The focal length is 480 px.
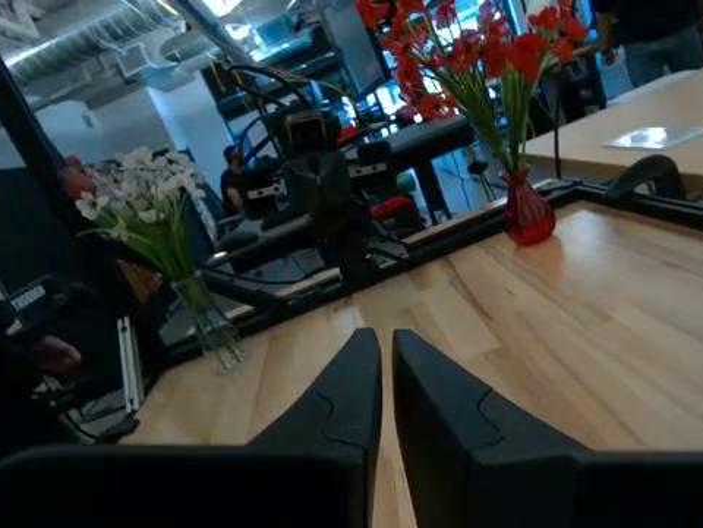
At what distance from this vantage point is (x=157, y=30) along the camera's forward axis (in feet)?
15.329

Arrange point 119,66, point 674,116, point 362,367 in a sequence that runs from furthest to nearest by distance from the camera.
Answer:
point 119,66 → point 674,116 → point 362,367

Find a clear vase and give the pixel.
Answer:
(217, 341)

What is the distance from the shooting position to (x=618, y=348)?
1.278ft

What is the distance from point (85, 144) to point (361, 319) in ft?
17.336

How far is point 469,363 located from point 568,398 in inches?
4.26

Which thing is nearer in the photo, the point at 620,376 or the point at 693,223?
the point at 620,376

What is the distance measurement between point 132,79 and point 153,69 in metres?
0.241

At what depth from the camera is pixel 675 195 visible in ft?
2.117

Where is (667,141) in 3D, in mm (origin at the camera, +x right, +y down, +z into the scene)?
(523, -203, 796)

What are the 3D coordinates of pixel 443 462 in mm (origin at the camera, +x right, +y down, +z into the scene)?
(14, 31, 74)

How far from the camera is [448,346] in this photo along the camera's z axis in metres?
0.497

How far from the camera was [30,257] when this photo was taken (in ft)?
9.098

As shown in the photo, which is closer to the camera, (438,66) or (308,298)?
(438,66)

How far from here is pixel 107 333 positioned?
0.818 m

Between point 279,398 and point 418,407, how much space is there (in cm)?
47.6

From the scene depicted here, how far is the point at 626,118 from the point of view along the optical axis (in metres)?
1.072

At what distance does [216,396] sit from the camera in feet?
1.987
